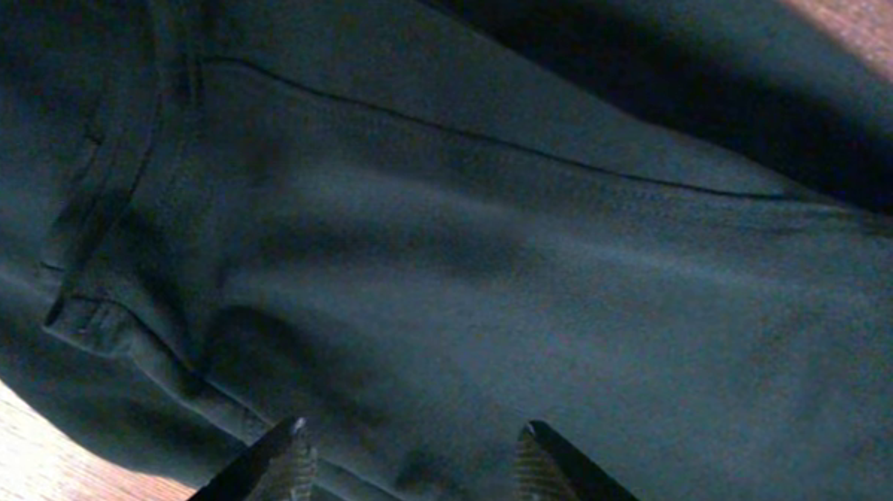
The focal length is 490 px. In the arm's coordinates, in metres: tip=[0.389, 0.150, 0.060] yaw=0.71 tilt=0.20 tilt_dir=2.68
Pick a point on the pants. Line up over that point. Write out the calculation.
Pants: at (459, 254)
Going straight down, the gripper lands at: (428, 322)
Error right in the image ~ 0.010 m
Error up in the image ~ 0.023 m
Image right, in the arm's axes = (cos(yaw), sin(yaw)) = (cos(0.71), sin(0.71)) = (0.758, 0.652)
Image up, in the arm's axes = (-sin(yaw), cos(yaw)) = (-0.652, 0.758)
Move = error right * image right + error up * image up = 0.010 * (0.758, 0.652) + 0.023 * (-0.652, 0.758) = (-0.007, 0.024) m
Goal = tip + move = (0.389, 0.150) + (-0.007, 0.024) = (0.382, 0.174) m
Distance to move = sqrt((-0.007)**2 + 0.024**2) = 0.025 m
Lined up before the move (within 0.02 m)? 0.025 >= 0.02, so no
